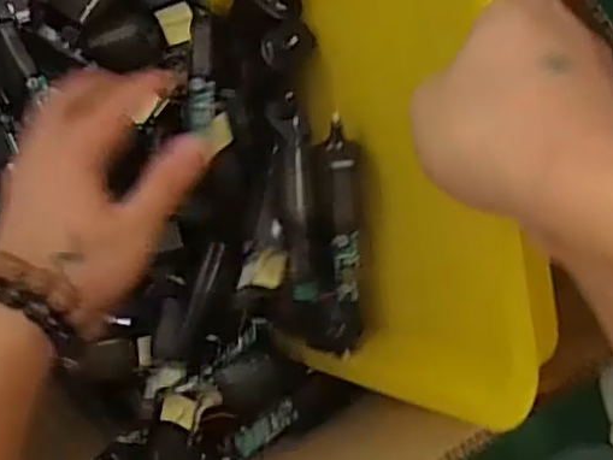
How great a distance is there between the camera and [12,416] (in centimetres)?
30.3

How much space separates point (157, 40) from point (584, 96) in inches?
13.89

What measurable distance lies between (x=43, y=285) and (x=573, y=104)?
0.231 meters

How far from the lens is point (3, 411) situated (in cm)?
29.9

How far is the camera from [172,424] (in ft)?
1.762

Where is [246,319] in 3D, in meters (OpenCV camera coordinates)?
(-0.041, 0.061, 0.514)

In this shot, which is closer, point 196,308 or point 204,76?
point 204,76

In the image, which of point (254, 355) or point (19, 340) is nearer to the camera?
point (19, 340)

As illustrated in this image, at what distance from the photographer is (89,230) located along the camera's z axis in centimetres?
35.0

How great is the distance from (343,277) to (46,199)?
0.528 feet

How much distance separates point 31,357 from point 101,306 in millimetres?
44

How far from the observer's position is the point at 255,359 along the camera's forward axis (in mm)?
509

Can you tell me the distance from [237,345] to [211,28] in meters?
0.208

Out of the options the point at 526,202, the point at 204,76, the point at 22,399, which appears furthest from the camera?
the point at 204,76

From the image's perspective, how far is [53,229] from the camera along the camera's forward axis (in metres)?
0.353

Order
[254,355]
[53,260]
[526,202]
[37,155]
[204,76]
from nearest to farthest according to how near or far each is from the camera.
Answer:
1. [526,202]
2. [53,260]
3. [37,155]
4. [204,76]
5. [254,355]

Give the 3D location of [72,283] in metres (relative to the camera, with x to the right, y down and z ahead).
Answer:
(-0.105, 0.024, 0.343)

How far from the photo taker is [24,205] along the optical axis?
36.8 cm

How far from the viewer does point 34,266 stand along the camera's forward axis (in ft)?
1.103

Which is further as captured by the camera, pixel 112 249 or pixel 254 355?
pixel 254 355

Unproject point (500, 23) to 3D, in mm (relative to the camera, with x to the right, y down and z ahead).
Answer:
(63, -67, 239)

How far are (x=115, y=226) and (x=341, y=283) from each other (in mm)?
131

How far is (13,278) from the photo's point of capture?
12.92 inches
